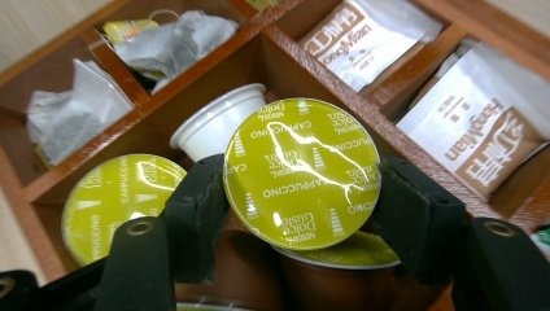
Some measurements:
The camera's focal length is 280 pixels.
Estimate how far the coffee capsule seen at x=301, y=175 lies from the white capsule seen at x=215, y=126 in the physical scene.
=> 50 millimeters
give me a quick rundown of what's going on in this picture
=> a black gripper is holding a cappuccino capsule with a shiny yellow-green top over a brown wooden box split into compartments. more capsules sit in the middle section, and the sections around it hold white and brown packets and some crumpled white pouches.
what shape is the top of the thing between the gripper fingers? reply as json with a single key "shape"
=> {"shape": "round"}
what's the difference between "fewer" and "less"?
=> "fewer" usually goes with things you can count, while "less" goes with amounts you can't count one by one.
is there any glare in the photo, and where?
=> yeah, there are bright reflections on the shiny foil tops of the capsules.
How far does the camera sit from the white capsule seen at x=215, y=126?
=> 114 millimeters
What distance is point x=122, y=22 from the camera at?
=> 144 millimeters
